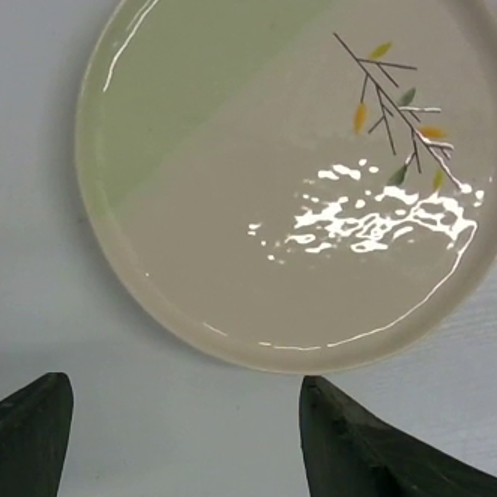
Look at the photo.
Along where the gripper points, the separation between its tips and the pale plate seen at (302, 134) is 158 mm.
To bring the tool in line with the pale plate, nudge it right.
